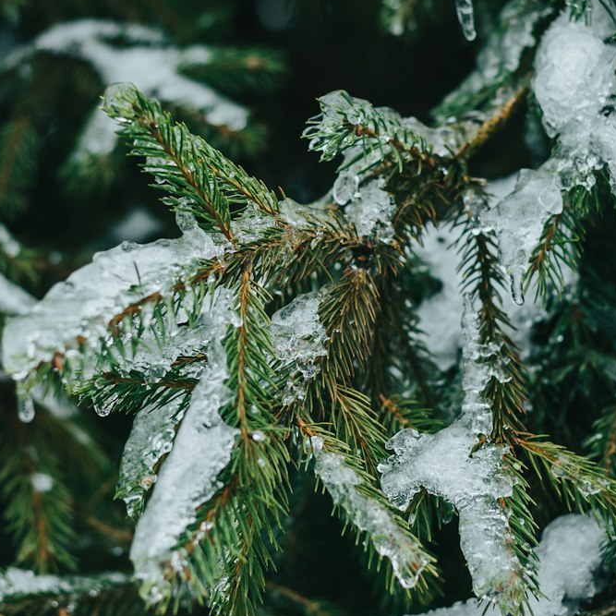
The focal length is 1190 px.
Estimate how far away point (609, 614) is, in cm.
44.0
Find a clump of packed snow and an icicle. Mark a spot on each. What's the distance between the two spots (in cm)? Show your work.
Clump of packed snow: pixel (188, 476), depth ≈ 33.5 cm
Icicle: pixel (463, 0), depth ≈ 45.4 cm
Difference in the image plane ≈ 19.1 cm
Depth difference = 45.4 - 33.5 = 11.9 cm
Total distance = √(difference in the image plane² + depth difference²) = √(19.1² + 11.9²) = 22.5 cm
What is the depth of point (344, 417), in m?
0.379
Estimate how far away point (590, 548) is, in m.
0.443
